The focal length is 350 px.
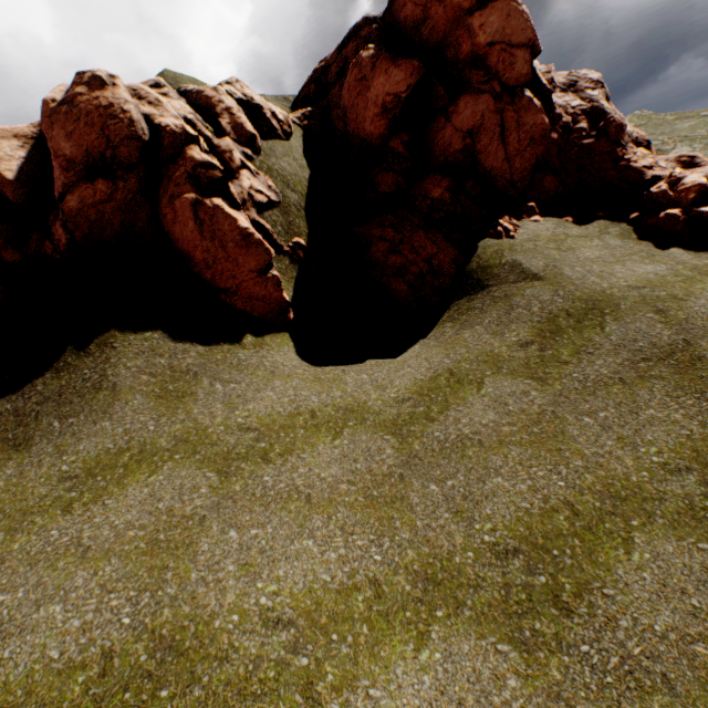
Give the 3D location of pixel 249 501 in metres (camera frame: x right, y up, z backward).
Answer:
(-1.61, -2.27, -5.45)

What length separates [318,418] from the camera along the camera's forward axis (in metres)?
6.89

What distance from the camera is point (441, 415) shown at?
264 inches

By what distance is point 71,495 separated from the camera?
572 cm

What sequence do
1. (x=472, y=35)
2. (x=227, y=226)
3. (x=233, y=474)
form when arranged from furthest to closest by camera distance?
1. (x=472, y=35)
2. (x=227, y=226)
3. (x=233, y=474)

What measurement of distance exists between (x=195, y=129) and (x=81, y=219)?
3.72m

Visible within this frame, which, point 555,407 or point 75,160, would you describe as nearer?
point 555,407

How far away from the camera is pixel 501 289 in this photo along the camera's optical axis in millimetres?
9188

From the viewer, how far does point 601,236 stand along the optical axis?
1076 centimetres

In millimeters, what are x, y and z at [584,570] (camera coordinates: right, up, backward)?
(2960, -2775, -4543)

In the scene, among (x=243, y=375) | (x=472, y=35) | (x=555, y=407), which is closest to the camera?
(x=555, y=407)

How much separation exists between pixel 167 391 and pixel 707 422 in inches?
382

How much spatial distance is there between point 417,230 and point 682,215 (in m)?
7.10

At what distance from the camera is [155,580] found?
4.51 meters

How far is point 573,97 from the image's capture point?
12.7 metres

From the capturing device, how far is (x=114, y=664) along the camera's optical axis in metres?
3.88

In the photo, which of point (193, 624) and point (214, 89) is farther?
point (214, 89)

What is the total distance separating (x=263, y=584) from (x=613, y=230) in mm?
12968

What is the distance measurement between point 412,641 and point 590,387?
524cm

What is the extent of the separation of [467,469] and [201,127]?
34.4 feet

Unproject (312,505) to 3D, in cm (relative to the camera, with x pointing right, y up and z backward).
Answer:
(-64, -232, -545)

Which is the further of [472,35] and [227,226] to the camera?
[472,35]

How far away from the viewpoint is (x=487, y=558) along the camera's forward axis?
4859mm
